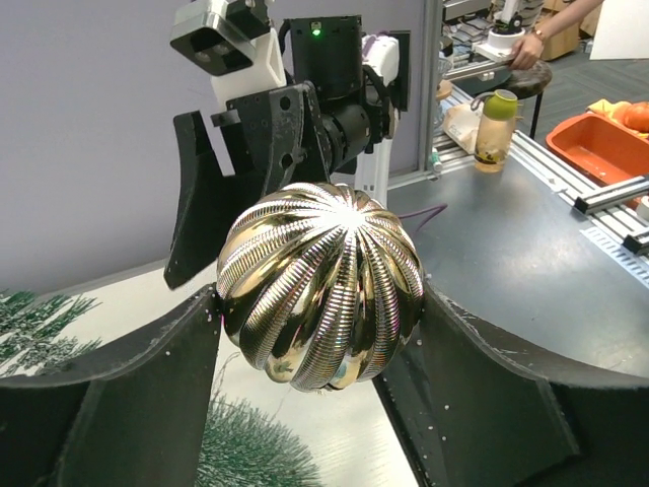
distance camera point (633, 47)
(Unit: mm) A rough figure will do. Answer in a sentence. From where the picture was taken, point (633, 47) is about 3007 mm away.
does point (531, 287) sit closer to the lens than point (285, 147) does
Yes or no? no
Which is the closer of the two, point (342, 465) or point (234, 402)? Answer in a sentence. In the depth comparison of point (342, 465) and point (234, 402), the closer one is point (342, 465).
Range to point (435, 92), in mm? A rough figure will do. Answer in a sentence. The distance from the camera to point (435, 92) comes out to 825 mm.
